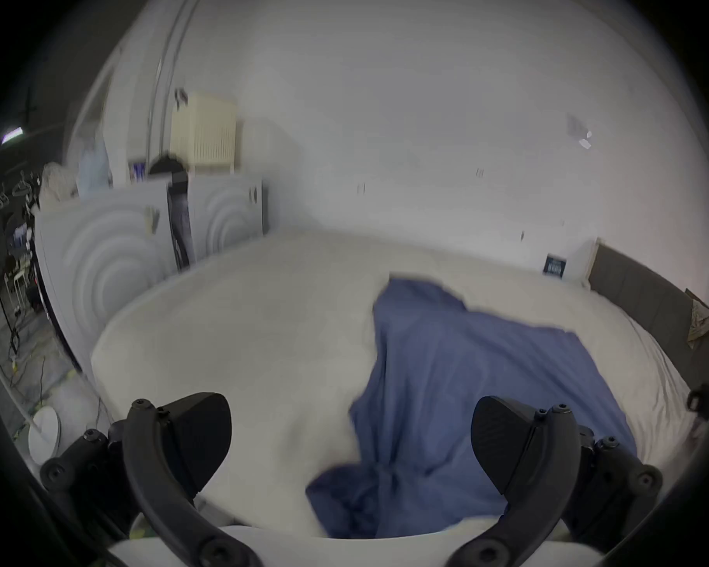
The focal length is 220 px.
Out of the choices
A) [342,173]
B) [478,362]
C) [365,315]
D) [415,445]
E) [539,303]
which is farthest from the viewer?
[342,173]

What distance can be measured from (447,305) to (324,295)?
0.33 meters

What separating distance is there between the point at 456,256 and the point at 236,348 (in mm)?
1031

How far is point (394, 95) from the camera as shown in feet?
3.01

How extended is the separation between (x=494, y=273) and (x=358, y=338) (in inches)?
31.38

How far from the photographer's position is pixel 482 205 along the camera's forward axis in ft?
3.46

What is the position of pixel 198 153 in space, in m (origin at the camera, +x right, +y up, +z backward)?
(-0.860, 0.724, -0.887)

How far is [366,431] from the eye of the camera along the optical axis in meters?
0.26

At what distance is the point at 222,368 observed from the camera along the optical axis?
328mm

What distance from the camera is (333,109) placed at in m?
1.03

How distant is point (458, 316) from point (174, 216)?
1.14 m

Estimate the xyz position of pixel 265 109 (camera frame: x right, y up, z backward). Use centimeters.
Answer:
(-59.1, 116.2, -110.0)

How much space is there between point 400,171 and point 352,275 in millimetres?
761

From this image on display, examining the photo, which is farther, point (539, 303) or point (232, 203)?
point (232, 203)

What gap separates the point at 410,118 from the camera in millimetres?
961

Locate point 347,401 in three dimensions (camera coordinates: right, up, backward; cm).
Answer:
(-1.1, -17.9, -30.6)

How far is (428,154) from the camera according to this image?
1.02m

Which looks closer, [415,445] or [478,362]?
[415,445]

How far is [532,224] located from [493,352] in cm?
108.0

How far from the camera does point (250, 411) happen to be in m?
0.27

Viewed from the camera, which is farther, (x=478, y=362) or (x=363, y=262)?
(x=363, y=262)

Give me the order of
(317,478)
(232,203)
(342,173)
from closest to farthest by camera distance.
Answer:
1. (317,478)
2. (232,203)
3. (342,173)

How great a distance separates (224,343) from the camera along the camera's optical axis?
381 mm
